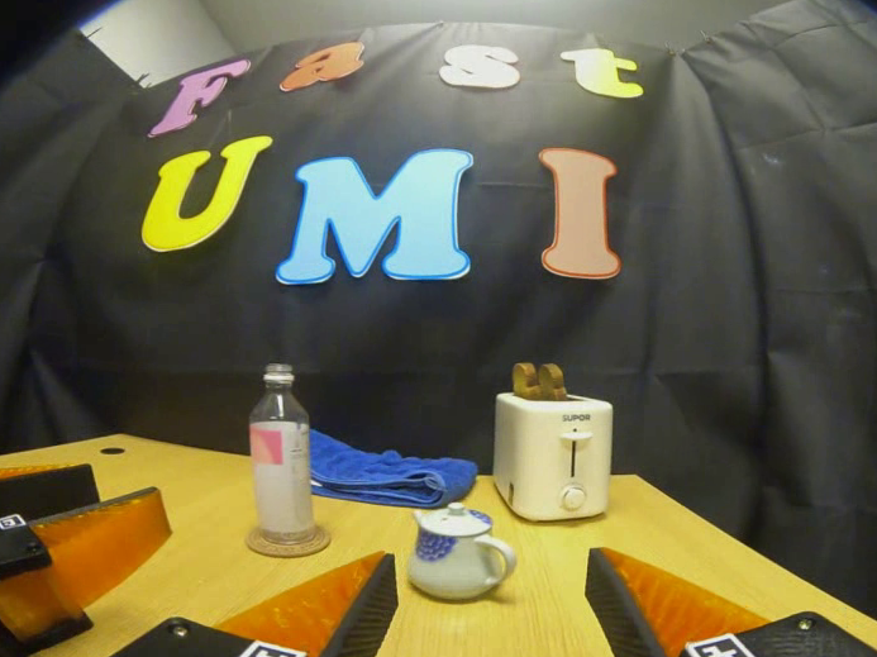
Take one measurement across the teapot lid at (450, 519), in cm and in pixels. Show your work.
Actual size ≈ 6.2 cm
Edge pixels: (416, 519), (490, 519)
Size in pixels = 490 − 416 = 74 px
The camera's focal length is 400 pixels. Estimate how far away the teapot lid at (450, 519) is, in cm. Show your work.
Depth = focal length × actual size ÷ size in pixels = 400 × 6.2 ÷ 74 = 33.5 cm
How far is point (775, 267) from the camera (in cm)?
55.8
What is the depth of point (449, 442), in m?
0.71
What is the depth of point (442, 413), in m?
0.70
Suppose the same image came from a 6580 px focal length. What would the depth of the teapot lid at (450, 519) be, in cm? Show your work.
Depth = focal length × actual size ÷ size in pixels = 6580 × 6.2 ÷ 74 = 551.3 cm
